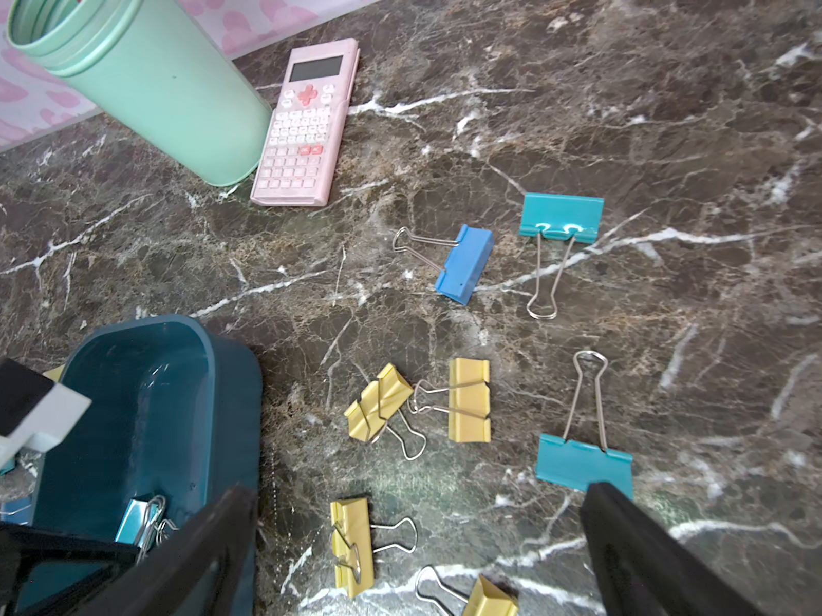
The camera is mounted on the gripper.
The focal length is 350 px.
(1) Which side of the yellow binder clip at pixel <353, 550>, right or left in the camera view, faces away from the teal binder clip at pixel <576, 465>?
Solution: Left.
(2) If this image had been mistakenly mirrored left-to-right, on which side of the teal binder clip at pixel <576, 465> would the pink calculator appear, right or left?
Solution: Right.
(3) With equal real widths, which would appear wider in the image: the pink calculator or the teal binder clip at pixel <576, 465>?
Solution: The teal binder clip.
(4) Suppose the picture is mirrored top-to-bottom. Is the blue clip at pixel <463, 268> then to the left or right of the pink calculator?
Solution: Right.
